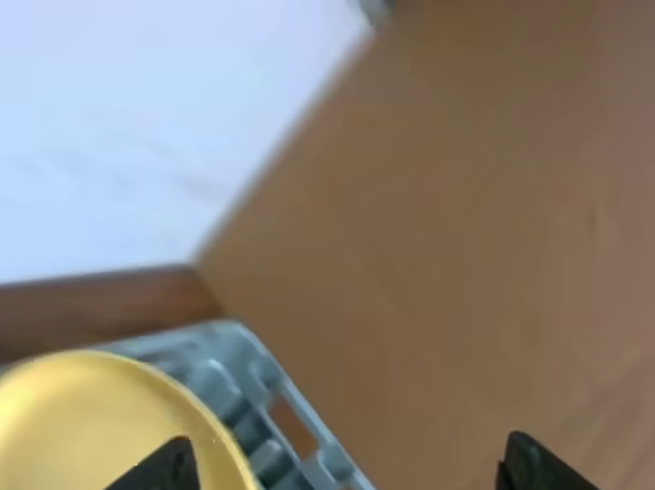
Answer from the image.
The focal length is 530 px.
Operator: Is the gap between the fingertips and the plate at (71, 471) smaller than 10 centimeters?
Robot: nope
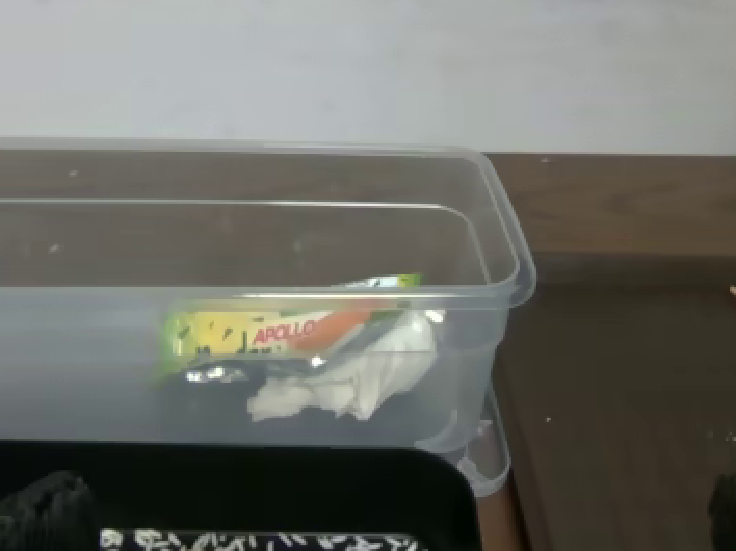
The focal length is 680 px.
Operator: Is the gap between the fingertips and the wrapper at (296, 331) smaller than 40 centimeters?
Robot: yep
